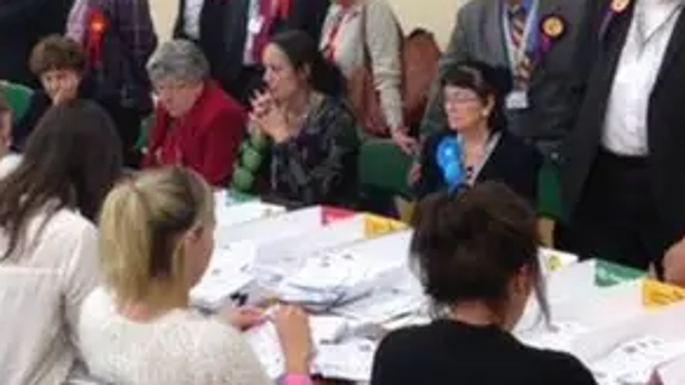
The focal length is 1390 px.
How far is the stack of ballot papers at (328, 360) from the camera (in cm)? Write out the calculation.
Edge pixels: (247, 335), (377, 341)
True size ≈ 26.3 cm
Apparent size = √((377 − 247)² + (341 − 335)²) = 130 px
Distance = focal length × true size / apparent size = 1390 × 26.3 / 130 = 281.2 cm
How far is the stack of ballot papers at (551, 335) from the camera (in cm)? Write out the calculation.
Edge pixels: (517, 328), (578, 338)
True size ≈ 12.7 cm
Apparent size = √((578 − 517)² + (338 − 328)²) = 62 px
Distance = focal length × true size / apparent size = 1390 × 12.7 / 62 = 284.7 cm
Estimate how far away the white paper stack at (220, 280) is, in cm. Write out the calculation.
Edge pixels: (248, 241), (209, 309)
True size ≈ 18.3 cm
Apparent size = √((248 − 209)² + (309 − 241)²) = 78 px
Distance = focal length × true size / apparent size = 1390 × 18.3 / 78 = 326.1 cm
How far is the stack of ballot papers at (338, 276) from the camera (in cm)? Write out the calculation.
Edge pixels: (278, 297), (397, 260)
True size ≈ 28.3 cm
Apparent size = √((397 − 278)² + (297 − 260)²) = 125 px
Distance = focal length × true size / apparent size = 1390 × 28.3 / 125 = 314.7 cm
